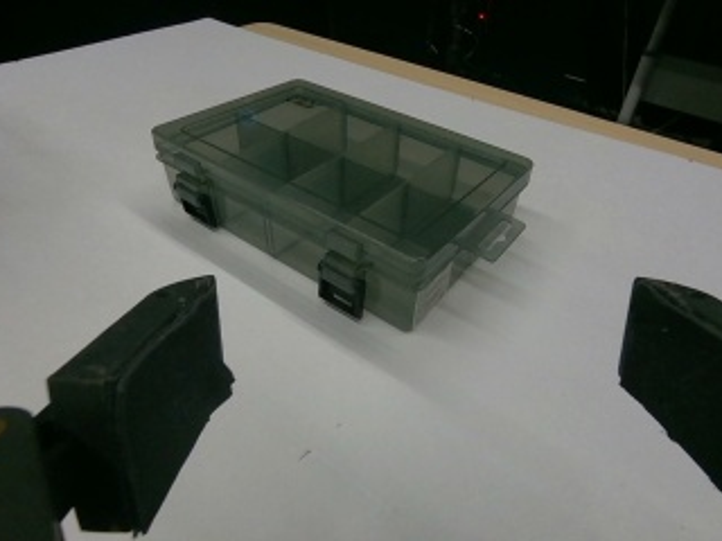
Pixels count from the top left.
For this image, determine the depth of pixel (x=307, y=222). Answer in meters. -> 0.25 m.
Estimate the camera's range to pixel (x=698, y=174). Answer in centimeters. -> 38 cm.
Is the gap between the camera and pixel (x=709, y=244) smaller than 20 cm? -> Nope.
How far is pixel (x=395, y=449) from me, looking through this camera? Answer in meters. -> 0.20 m.
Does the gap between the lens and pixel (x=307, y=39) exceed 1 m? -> Nope.
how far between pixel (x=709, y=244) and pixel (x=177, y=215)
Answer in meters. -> 0.35 m.
